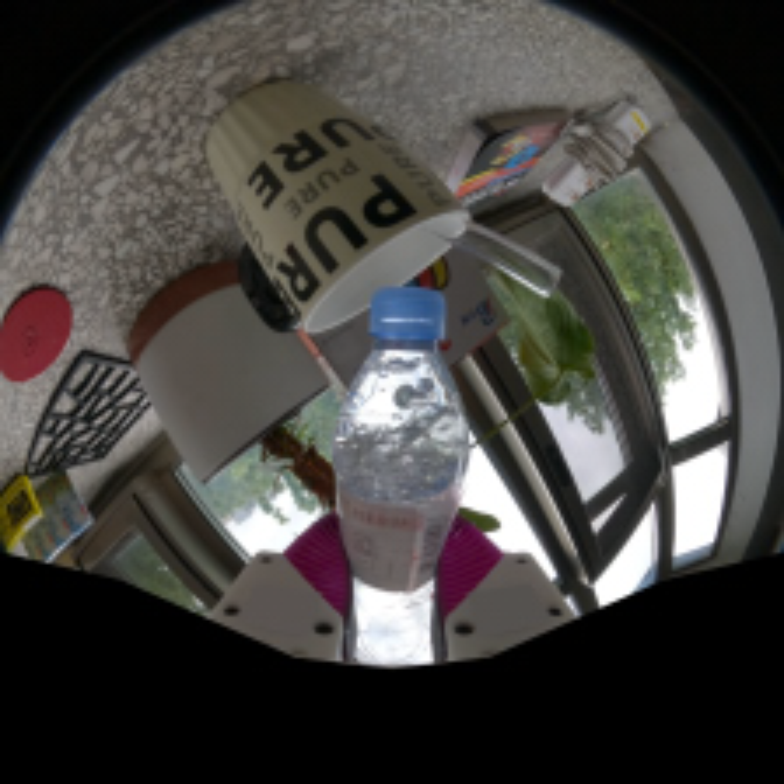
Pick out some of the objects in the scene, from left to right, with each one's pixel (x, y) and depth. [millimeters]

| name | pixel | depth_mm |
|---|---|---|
| beige paper cup | [330, 208] | 84 |
| clear plastic tube | [533, 271] | 92 |

